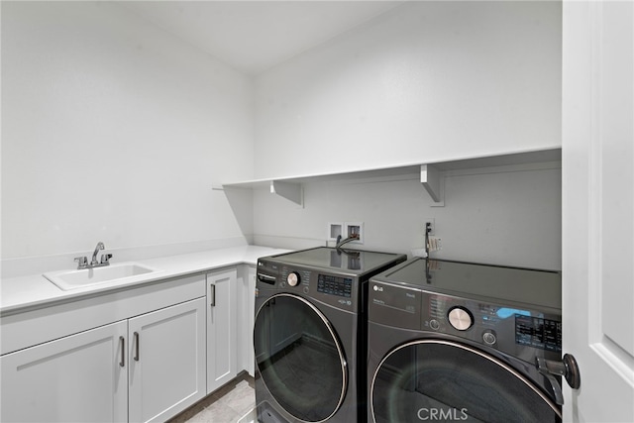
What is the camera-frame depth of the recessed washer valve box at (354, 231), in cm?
188.6
